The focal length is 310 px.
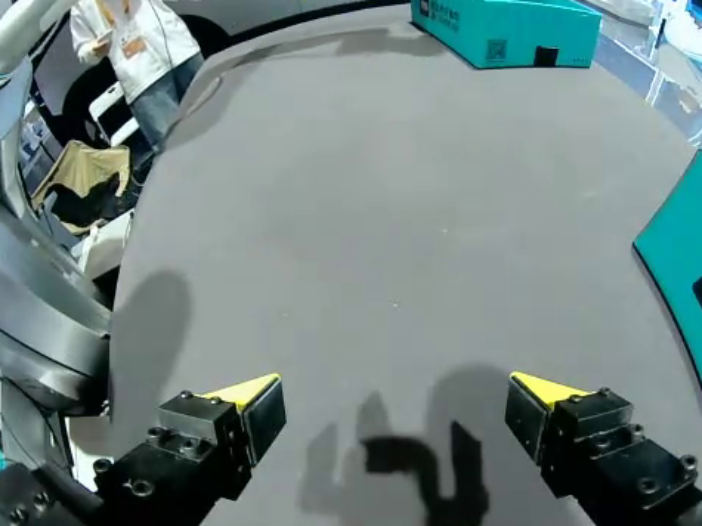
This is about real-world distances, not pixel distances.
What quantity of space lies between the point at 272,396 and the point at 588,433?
104 mm

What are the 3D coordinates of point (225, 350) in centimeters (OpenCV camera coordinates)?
(-11.9, 8.0, 26.8)

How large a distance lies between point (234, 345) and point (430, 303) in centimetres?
18.0

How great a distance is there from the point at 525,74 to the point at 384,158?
351 mm

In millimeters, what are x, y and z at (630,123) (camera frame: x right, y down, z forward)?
(450, -241, 325)

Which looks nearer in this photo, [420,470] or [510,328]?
[420,470]

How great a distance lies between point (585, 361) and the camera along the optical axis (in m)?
0.193

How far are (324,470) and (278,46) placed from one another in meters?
0.911

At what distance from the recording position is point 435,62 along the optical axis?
0.479 metres

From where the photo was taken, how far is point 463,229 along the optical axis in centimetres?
28.3

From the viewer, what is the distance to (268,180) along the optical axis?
37.5 cm

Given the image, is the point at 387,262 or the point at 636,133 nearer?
the point at 387,262

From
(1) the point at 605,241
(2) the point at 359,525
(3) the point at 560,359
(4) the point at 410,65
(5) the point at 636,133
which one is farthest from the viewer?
(4) the point at 410,65

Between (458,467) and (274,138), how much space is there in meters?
0.451

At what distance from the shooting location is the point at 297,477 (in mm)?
199

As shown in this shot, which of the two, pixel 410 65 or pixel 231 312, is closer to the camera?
pixel 231 312

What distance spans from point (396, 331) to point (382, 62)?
0.508 meters

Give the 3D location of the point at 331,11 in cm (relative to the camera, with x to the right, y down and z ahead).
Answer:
(-23.5, -196.4, 187.5)

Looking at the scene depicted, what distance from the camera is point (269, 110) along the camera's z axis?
478 mm

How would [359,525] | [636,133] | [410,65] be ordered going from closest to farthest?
[359,525] → [636,133] → [410,65]

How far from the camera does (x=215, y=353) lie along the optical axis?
26.8 cm

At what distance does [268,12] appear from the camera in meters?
1.819

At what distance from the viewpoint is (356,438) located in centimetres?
20.9
